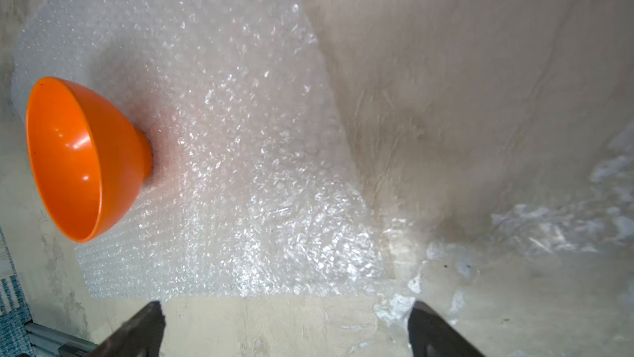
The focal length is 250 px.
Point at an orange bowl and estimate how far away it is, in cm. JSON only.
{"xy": [64, 115], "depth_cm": 21.0}
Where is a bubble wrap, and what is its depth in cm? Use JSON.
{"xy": [185, 35], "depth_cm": 18.1}
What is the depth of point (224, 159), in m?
0.185
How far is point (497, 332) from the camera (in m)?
0.122
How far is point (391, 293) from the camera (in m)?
0.144
